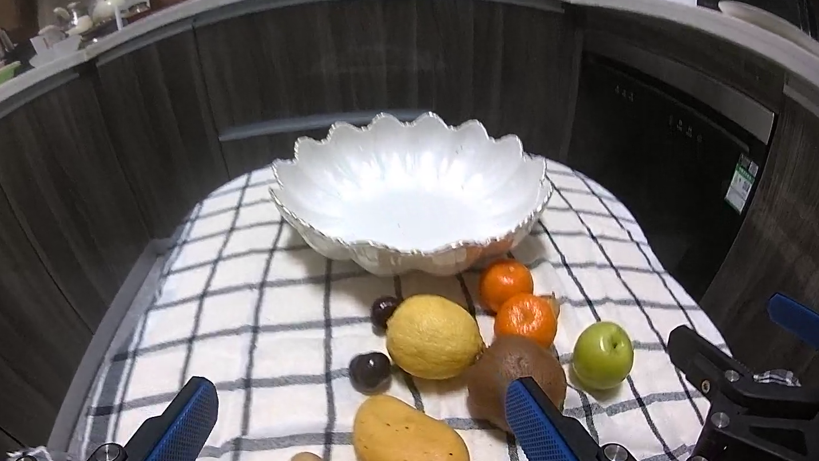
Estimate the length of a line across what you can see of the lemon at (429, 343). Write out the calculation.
Physical size ≈ 5.3 cm
Edge pixels: (410, 373), (456, 304)
Size in the image = sqrt((456 - 410)^2 + (373 - 304)^2) = 83 px
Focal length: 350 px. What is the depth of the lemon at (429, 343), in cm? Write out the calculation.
Distance from the camera = focal length * physical size / size in the image = 350 * 5.3 / 83 = 22.3 cm
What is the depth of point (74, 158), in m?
0.69
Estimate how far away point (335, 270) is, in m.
0.33
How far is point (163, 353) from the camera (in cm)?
26.2
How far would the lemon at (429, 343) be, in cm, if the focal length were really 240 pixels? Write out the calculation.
Distance from the camera = focal length * physical size / size in the image = 240 * 5.3 / 83 = 15.3 cm
